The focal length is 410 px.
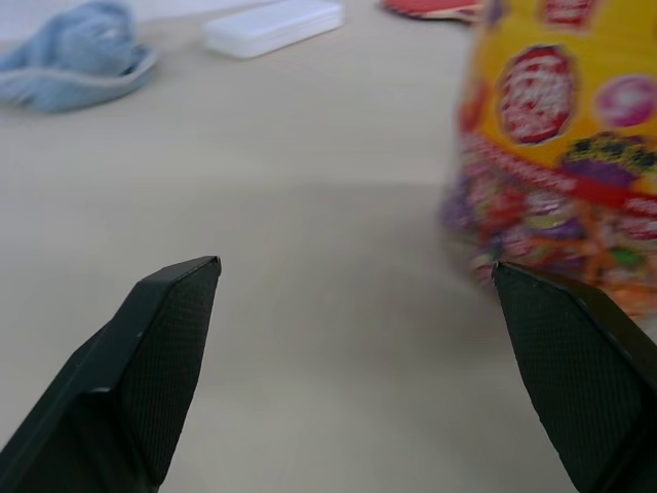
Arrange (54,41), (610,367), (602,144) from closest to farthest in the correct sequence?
(610,367) → (602,144) → (54,41)

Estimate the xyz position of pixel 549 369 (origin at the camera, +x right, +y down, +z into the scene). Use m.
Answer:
(0.042, 0.023, 0.076)

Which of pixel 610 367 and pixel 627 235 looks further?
pixel 627 235

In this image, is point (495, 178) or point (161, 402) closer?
point (161, 402)

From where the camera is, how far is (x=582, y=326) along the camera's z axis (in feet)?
0.222

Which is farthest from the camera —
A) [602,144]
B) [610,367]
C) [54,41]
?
[54,41]

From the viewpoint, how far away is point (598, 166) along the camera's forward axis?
0.122 m

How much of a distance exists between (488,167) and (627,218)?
48 mm

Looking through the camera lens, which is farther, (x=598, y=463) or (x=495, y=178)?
(x=495, y=178)

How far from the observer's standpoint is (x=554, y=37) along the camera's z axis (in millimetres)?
114

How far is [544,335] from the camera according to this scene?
0.078 meters

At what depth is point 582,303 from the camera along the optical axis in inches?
2.76

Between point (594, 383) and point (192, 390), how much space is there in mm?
73

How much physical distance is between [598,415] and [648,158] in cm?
8.6

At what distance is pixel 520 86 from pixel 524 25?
0.058ft

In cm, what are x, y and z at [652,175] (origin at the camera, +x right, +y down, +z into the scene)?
(9.3, -2.1, 11.5)

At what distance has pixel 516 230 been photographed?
15.7 cm

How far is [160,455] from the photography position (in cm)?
6.8

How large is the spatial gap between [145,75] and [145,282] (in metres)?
0.354

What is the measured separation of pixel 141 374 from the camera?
62 millimetres

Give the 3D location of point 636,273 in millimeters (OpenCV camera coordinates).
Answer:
(109, 9, 141)

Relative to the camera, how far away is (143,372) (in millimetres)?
62
